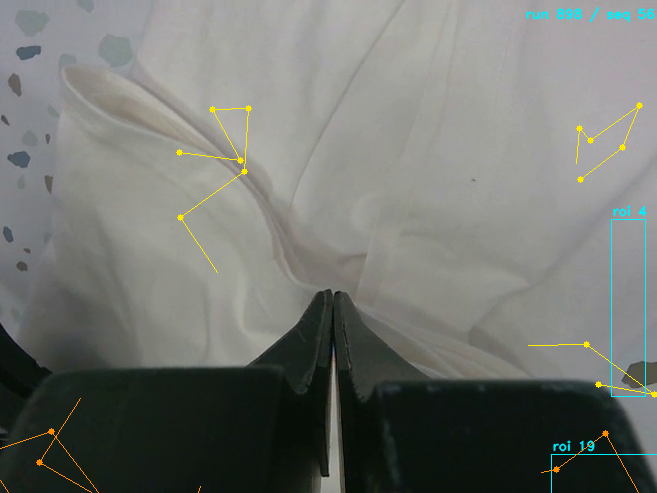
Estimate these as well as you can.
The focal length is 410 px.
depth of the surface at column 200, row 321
18.7 cm.
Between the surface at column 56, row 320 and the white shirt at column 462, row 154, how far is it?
22.6 cm.
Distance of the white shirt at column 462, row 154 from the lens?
15.2 cm.
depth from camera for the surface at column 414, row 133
16.4 cm.
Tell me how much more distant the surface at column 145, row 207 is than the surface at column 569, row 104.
3.3 cm.
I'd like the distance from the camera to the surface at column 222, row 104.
17.3 cm.
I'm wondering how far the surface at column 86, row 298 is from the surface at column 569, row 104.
24.2 cm.
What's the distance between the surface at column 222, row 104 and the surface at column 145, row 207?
5.8 cm.
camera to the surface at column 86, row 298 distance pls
21.3 cm.
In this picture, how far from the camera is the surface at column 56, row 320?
22.0 cm.
